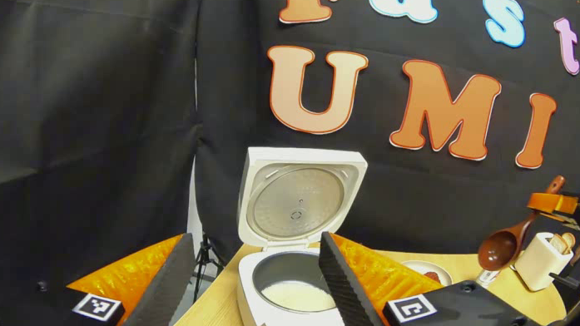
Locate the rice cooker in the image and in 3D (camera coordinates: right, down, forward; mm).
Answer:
[294, 293], at (18, 337, 533)

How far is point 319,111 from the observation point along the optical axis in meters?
0.799

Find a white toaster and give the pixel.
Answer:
(543, 259)

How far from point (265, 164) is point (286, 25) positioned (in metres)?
0.627

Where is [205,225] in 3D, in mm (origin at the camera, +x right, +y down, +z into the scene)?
(-357, 318, 1082)

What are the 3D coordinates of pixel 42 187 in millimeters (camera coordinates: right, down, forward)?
(-480, 80, 353)

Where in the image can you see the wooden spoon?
(502,246)

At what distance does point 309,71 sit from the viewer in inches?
30.41

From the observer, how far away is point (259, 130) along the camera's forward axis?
2.883 ft

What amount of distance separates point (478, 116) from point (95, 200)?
1099 millimetres

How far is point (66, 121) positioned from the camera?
394mm

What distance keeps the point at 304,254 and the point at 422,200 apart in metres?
0.475

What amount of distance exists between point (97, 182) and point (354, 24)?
880 millimetres

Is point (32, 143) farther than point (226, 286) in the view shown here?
No

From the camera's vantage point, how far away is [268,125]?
86.3 centimetres

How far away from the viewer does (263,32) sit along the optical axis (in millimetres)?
777

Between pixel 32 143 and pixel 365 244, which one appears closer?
pixel 32 143

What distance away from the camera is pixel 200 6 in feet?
2.549

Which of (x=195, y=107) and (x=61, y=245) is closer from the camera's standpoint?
(x=61, y=245)

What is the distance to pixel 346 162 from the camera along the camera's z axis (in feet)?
1.393
